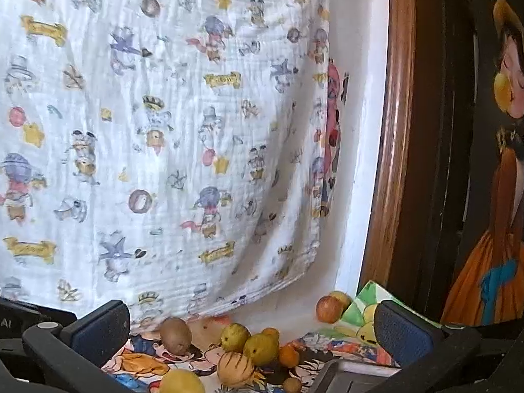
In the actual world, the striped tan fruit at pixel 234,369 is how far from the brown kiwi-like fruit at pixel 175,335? It comes to 12.5 centimeters.
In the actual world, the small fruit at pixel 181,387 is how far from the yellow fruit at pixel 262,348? It comes to 18.7 centimeters.
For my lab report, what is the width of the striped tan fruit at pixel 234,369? It measures about 5.0 centimeters.
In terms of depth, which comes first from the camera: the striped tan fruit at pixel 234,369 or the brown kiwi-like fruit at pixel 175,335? I'd say the striped tan fruit.
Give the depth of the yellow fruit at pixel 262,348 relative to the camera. I'd estimate 57.0 centimeters.
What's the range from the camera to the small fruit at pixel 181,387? About 41.3 centimeters from the camera.
